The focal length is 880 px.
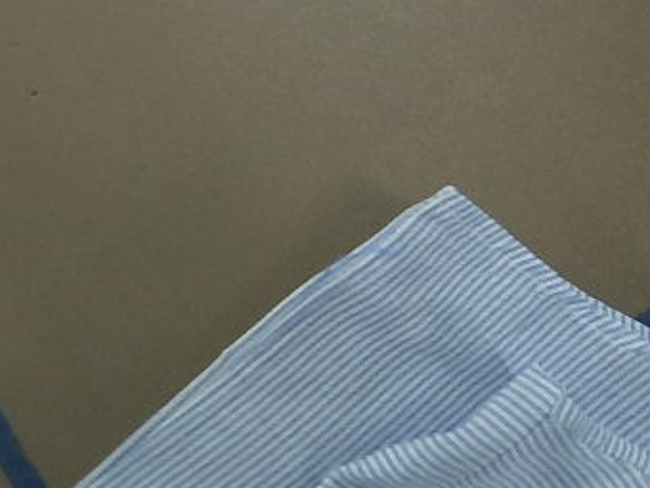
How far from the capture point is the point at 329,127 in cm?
28.5

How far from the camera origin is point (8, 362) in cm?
28.4

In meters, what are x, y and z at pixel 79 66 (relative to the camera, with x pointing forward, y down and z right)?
(0.302, -0.062, -0.085)

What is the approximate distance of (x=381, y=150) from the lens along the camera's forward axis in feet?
0.922

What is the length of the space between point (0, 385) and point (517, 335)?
163 millimetres

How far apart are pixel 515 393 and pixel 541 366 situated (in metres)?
0.011

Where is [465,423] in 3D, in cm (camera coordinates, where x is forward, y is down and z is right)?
(25.1, 5.0, 3.9)

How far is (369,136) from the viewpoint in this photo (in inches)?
11.11

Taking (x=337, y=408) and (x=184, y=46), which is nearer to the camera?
(x=337, y=408)

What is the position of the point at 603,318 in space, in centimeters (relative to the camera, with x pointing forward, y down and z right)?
(24.9, 2.1, 7.7)

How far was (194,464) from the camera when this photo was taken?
0.254 m

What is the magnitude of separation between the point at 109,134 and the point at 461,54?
4.69 inches

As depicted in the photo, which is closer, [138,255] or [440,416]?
[440,416]

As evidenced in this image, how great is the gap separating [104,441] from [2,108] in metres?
0.121

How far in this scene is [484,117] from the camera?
0.912 feet

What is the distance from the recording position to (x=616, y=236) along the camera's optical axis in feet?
0.872

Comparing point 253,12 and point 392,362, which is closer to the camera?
point 392,362

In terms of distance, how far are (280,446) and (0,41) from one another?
174 mm

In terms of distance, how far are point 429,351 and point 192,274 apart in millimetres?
79

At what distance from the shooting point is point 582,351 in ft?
0.818

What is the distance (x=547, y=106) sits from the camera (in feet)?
0.905
